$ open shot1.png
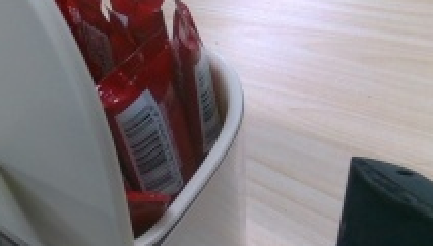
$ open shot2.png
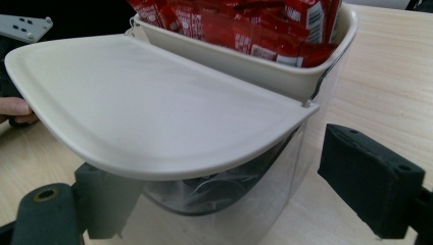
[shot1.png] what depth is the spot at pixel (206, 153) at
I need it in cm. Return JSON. {"result_cm": 13.4}
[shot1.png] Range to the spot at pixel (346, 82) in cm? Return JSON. {"result_cm": 32.8}
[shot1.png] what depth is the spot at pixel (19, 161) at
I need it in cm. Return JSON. {"result_cm": 7.5}
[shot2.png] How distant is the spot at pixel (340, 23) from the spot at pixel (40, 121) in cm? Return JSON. {"result_cm": 40.8}
